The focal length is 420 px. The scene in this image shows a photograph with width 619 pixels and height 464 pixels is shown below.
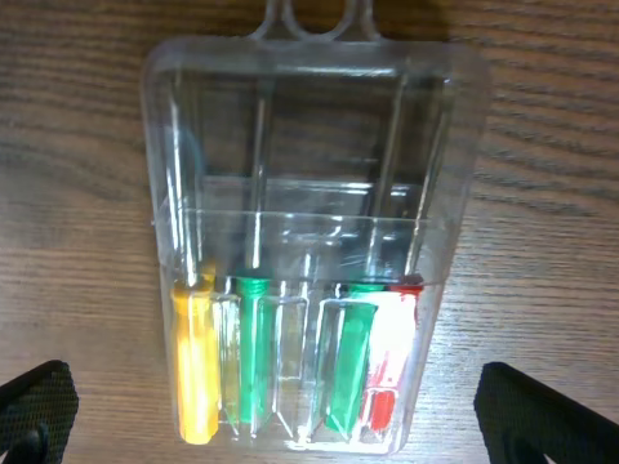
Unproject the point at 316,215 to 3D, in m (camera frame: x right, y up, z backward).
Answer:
(0.002, 0.004, -0.116)

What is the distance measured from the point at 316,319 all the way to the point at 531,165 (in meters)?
0.071

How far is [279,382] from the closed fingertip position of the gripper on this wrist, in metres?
0.040

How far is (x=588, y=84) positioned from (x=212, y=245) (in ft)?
0.337

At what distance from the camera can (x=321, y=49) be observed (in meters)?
0.098

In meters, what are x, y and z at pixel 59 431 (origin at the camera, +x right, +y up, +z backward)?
(-0.054, -0.043, -0.085)

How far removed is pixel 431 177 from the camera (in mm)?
114

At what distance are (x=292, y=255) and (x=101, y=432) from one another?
0.343ft

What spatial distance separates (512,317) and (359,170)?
0.070 metres

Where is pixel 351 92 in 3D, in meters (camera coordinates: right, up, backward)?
(0.010, 0.034, -0.103)

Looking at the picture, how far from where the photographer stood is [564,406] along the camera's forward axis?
0.074 meters

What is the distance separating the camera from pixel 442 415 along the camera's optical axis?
0.501 feet

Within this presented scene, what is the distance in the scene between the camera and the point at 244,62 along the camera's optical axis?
0.098 m

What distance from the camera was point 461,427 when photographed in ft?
0.511

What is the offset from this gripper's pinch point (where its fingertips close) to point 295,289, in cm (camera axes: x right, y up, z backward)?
(0.4, 1.8, -2.6)

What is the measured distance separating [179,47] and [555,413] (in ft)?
0.346

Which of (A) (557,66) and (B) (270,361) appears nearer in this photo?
(A) (557,66)

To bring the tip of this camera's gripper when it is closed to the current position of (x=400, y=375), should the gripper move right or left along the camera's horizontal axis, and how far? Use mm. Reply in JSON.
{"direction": "right", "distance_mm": 35}

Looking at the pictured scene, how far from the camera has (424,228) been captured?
0.120 meters

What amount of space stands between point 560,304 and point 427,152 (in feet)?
0.221

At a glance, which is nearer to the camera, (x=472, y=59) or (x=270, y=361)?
(x=472, y=59)

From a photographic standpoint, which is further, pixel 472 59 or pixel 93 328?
pixel 93 328

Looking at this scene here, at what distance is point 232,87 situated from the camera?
0.101 meters

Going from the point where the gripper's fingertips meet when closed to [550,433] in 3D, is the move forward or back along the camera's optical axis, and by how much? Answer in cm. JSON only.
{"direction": "back", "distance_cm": 2.0}

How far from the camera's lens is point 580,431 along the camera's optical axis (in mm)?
68
